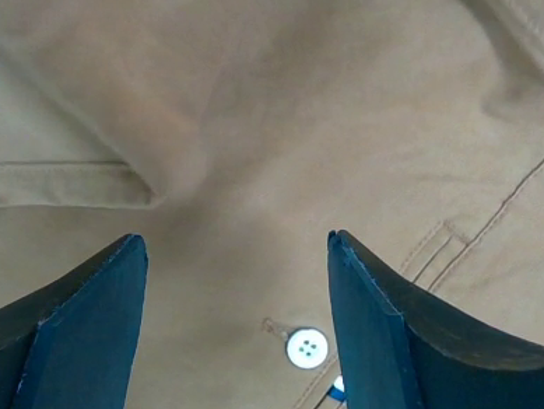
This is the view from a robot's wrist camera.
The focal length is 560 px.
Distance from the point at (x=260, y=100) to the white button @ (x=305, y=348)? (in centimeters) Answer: 9.5
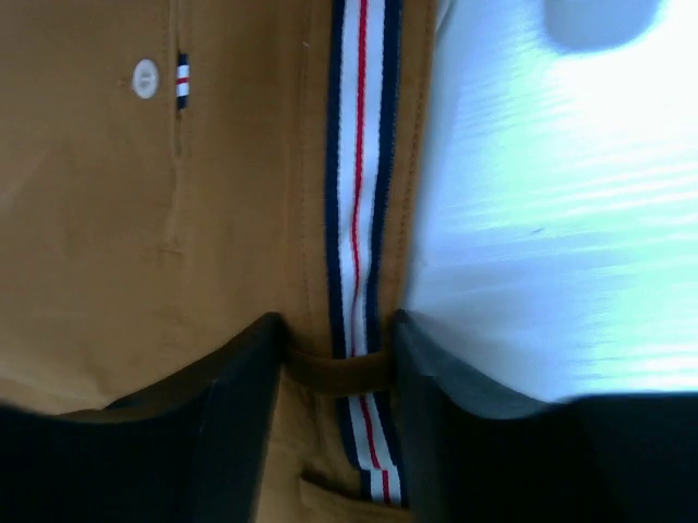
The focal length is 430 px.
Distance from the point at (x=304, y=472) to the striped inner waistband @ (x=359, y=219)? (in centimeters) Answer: 9.7
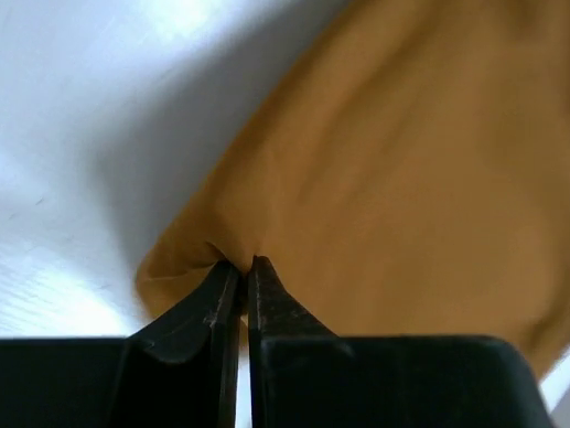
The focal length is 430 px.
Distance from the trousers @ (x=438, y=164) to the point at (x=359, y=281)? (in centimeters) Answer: 8.6
